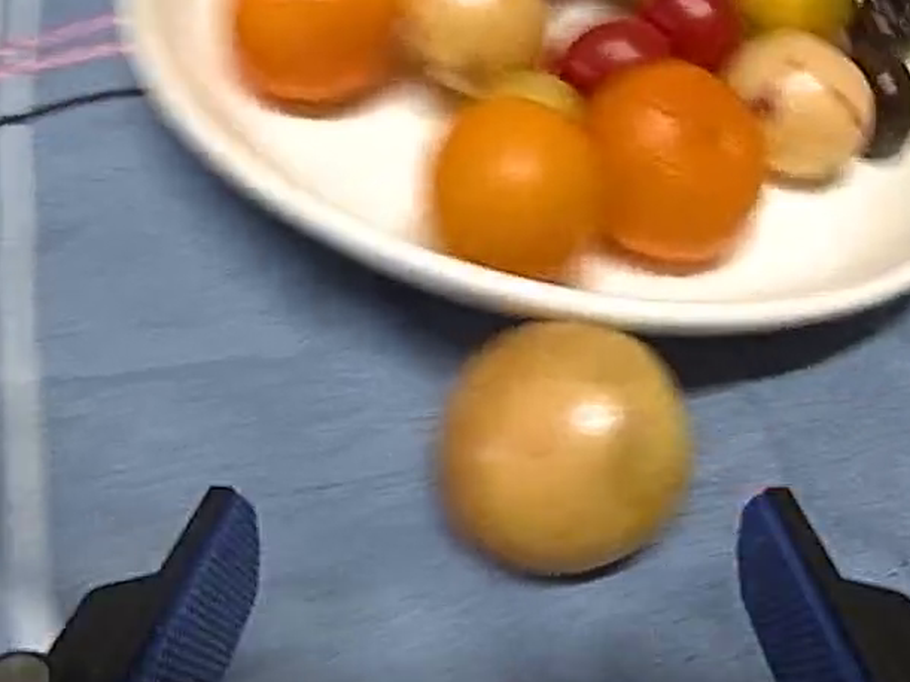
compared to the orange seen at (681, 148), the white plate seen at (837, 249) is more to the right in this shot.
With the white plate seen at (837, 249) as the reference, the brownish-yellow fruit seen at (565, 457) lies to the left in the picture.
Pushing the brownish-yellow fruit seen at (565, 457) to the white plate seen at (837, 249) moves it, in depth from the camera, farther
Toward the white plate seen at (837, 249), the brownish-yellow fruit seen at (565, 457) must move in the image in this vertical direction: up.
